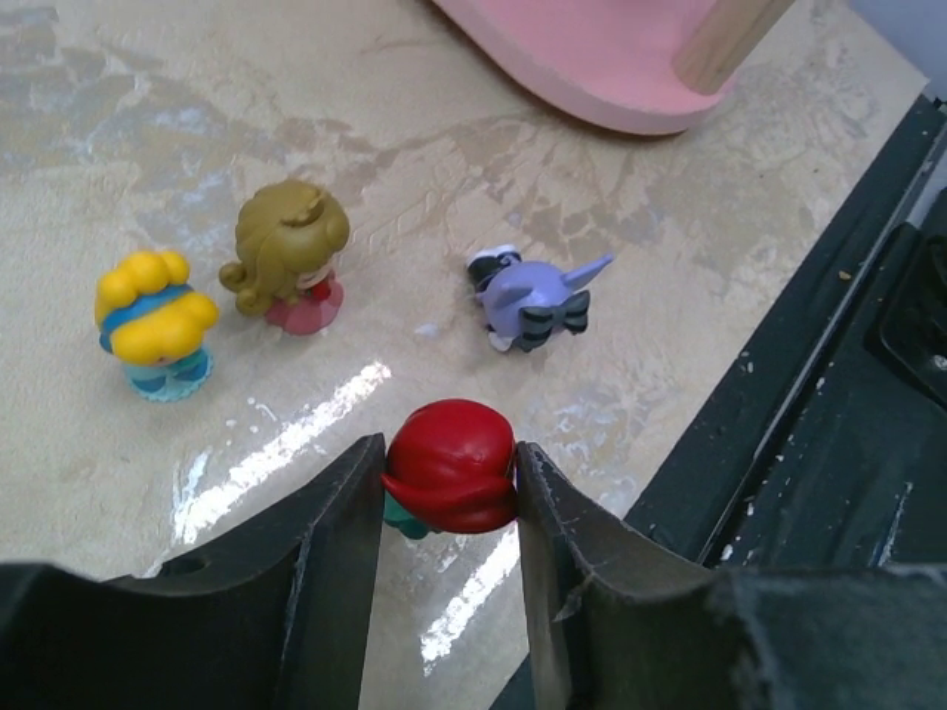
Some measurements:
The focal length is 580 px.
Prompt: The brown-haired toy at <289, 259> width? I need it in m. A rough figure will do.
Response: Best guess: 0.03 meters.

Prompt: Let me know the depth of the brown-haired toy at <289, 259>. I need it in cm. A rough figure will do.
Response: Maybe 18 centimeters.

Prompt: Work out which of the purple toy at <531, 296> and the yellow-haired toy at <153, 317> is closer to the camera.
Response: The yellow-haired toy is closer to the camera.

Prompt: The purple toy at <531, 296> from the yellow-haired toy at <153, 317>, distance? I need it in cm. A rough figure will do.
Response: approx 12 centimeters

